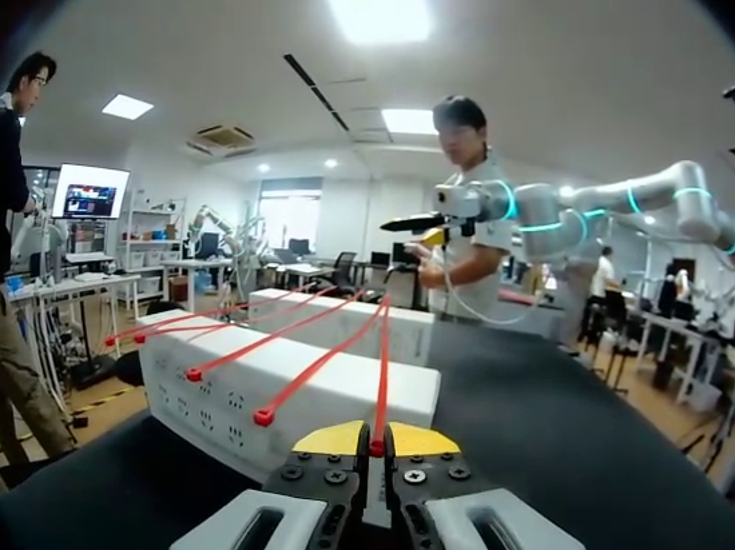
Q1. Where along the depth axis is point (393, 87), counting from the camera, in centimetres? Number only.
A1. 235.9

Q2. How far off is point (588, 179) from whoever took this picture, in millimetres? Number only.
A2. 3355

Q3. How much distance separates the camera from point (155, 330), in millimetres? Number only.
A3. 195

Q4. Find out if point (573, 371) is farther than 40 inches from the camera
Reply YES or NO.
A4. NO

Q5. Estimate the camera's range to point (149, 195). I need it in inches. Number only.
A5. 137.3

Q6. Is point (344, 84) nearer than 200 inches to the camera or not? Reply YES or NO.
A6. YES

